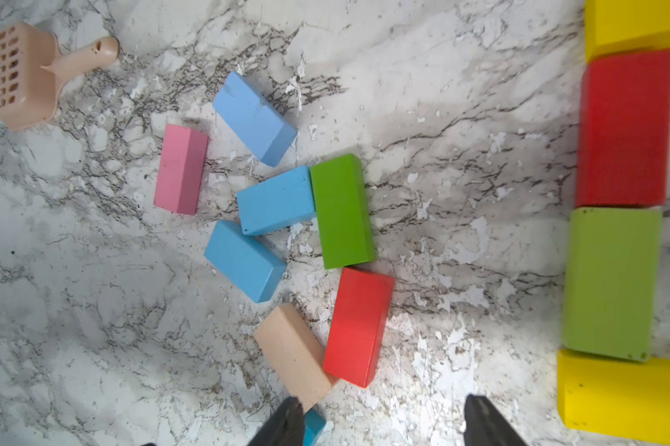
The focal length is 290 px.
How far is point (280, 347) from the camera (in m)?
0.183
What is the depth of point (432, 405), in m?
0.165
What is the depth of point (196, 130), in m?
0.228
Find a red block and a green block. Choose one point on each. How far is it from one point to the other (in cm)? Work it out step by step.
Red block: at (628, 82), depth ≈ 12.3 cm
Green block: at (614, 246), depth ≈ 12.4 cm
Gap in the image plane ≈ 6.6 cm
Depth gap = 12.4 − 12.3 = 0.1 cm
Distance = √(gap in the image plane² + depth gap²) = √(6.6² + 0.1²) = 6.6 cm
